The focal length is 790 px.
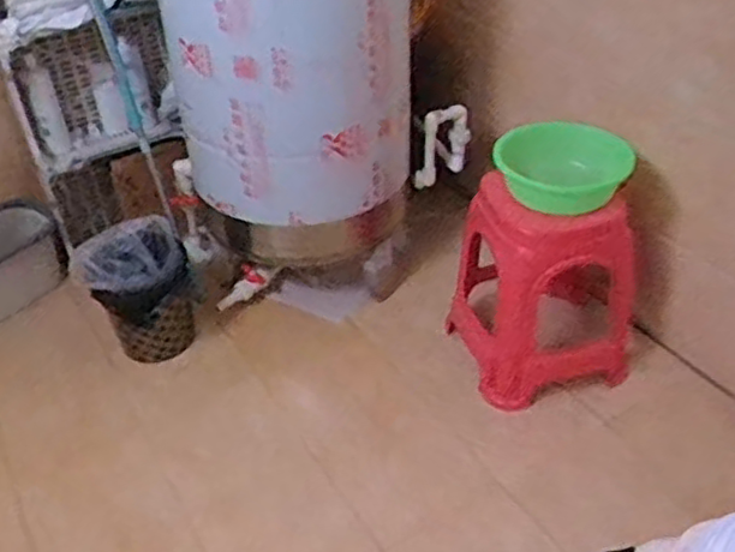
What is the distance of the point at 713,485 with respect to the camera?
157.0 centimetres

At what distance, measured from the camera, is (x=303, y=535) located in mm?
1506

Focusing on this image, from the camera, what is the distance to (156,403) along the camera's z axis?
1.867m

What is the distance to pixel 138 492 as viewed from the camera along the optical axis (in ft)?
5.341

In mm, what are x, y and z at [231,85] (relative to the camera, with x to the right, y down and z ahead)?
(-284, -396, 1634)

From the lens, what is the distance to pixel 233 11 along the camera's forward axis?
5.003 ft

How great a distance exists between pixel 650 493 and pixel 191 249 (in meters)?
1.326

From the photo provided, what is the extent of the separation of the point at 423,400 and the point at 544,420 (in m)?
0.276

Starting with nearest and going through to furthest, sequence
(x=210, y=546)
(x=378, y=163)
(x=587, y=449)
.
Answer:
(x=210, y=546) < (x=587, y=449) < (x=378, y=163)

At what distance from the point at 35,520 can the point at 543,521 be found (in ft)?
3.330

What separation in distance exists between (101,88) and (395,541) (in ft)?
4.446

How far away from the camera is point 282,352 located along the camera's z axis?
6.317ft

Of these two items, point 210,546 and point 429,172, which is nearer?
point 210,546

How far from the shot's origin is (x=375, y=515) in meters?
1.537

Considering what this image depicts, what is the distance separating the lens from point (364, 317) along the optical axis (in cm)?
194.8

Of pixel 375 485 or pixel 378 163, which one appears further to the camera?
pixel 378 163

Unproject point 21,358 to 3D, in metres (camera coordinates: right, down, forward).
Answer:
(-0.853, 0.202, 1.934)

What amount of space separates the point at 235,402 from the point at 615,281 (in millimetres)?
920

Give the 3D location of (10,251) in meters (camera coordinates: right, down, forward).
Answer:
(-0.923, -0.064, 2.029)

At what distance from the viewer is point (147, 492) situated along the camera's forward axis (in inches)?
64.16

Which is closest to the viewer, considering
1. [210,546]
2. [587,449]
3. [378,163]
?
[210,546]

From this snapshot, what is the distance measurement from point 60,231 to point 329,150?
821mm

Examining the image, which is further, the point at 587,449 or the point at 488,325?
the point at 488,325
